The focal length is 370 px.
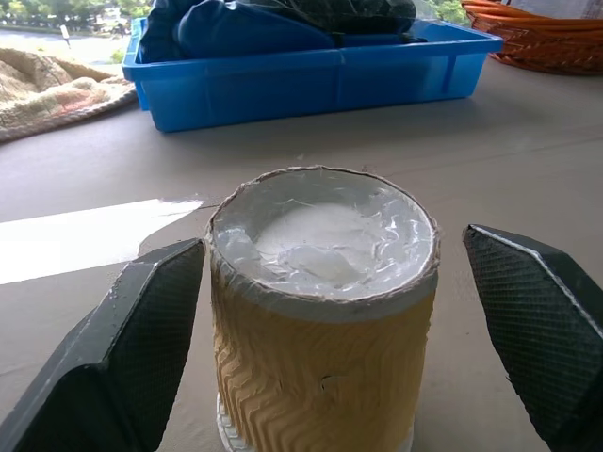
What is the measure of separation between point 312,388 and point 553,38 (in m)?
0.544

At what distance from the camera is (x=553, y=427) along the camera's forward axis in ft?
0.213

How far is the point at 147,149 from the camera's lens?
1.046 ft

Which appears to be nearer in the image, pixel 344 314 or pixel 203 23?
pixel 344 314

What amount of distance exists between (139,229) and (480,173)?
24.4cm

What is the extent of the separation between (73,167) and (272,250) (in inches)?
11.15

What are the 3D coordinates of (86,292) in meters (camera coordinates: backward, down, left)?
(-0.180, 0.032, 0.106)

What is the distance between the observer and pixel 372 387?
8.2 cm

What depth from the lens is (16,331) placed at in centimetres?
15.9

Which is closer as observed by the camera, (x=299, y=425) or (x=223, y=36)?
(x=299, y=425)

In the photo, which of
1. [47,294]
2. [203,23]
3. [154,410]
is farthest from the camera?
[203,23]

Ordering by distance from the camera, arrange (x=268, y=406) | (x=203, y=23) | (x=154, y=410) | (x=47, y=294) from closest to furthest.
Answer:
(x=154, y=410), (x=268, y=406), (x=47, y=294), (x=203, y=23)

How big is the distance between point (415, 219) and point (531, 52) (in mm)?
532

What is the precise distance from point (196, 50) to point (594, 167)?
33.7 centimetres

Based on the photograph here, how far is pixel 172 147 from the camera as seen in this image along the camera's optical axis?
1.054 ft

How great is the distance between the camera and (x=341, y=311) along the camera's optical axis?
0.069 m

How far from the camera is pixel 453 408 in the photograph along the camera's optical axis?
123mm

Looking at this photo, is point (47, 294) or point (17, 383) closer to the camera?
point (17, 383)

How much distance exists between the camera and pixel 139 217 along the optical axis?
9.32 inches

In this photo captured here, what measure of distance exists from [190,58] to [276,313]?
31.2cm

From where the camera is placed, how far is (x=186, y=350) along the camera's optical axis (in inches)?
3.37

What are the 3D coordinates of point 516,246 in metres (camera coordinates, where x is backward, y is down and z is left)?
(-0.077, 0.004, -0.045)

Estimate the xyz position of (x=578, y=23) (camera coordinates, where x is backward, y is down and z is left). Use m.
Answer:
(-0.423, -0.238, -0.322)
